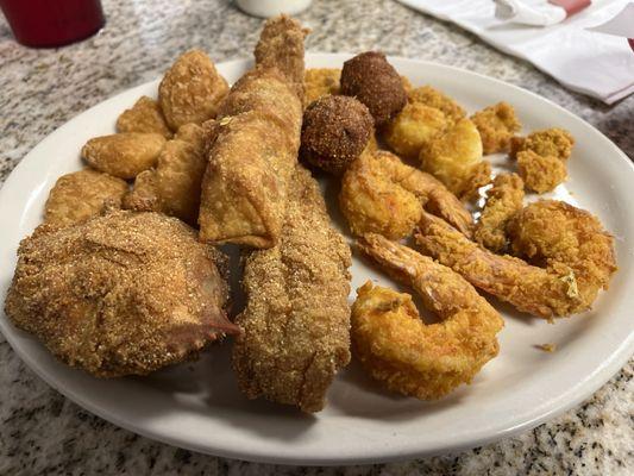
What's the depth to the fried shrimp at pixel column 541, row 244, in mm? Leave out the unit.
391

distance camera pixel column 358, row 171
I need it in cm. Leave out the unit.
41.9

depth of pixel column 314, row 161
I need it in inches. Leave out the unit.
16.6

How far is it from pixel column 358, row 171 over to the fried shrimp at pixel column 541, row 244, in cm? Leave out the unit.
9.4

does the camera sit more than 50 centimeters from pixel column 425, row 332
no

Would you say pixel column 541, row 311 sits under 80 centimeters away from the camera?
yes

